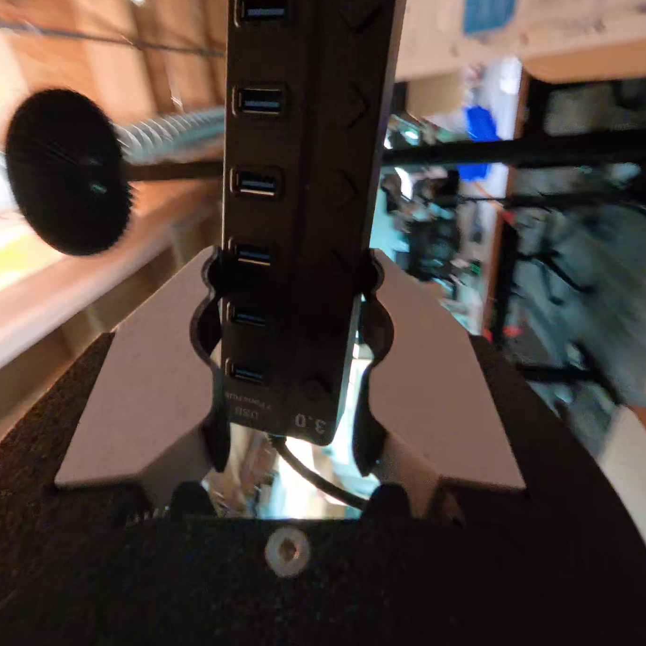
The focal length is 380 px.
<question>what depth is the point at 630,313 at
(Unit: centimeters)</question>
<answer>200.2 cm.</answer>
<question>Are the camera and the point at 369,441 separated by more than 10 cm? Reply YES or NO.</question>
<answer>NO.</answer>
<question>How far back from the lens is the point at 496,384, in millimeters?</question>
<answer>85 mm.</answer>
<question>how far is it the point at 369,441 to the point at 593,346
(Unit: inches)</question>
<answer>108.6 in.</answer>
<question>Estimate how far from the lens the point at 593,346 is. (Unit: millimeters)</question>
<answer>2365 mm.</answer>
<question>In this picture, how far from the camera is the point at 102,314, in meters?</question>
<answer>2.889 m.</answer>
